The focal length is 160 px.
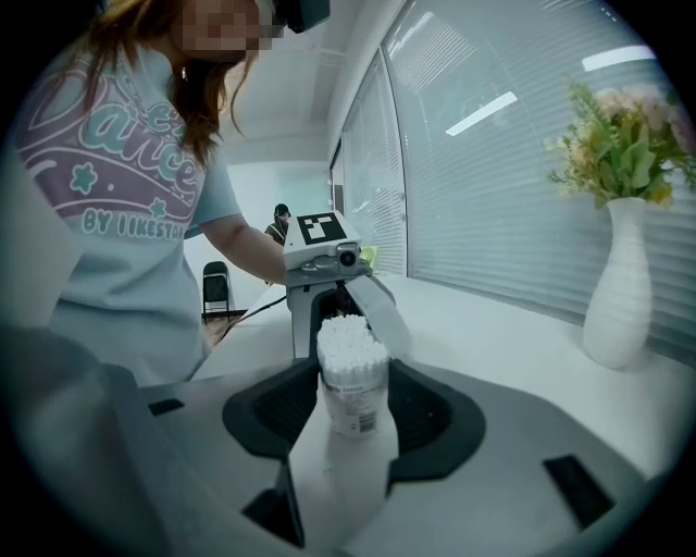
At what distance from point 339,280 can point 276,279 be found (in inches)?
7.00

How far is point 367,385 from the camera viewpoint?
3.26 inches

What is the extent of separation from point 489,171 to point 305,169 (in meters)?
2.708

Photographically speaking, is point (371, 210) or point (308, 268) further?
point (371, 210)

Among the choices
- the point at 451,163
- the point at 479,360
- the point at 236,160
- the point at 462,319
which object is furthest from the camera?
the point at 236,160

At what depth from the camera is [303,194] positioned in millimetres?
2341

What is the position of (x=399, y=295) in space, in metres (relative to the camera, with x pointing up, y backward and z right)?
(-0.039, -0.470, 0.134)

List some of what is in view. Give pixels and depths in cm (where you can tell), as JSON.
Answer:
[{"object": "vase", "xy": [620, 284]}, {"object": "lid", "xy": [383, 314]}, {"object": "container", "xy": [353, 397], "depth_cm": 8.4}]

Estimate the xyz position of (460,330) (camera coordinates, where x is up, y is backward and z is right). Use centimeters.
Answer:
(-8.1, -24.2, 17.9)

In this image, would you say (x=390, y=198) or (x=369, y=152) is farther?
(x=369, y=152)

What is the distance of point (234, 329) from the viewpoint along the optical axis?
0.938 ft

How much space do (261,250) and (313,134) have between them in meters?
3.044

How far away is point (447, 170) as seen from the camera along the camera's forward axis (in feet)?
1.444

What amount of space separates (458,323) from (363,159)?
4.221ft

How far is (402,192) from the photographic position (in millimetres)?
686

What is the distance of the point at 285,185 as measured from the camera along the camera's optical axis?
2.241m

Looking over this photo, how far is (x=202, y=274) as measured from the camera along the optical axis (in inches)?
85.32

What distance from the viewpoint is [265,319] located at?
336 millimetres
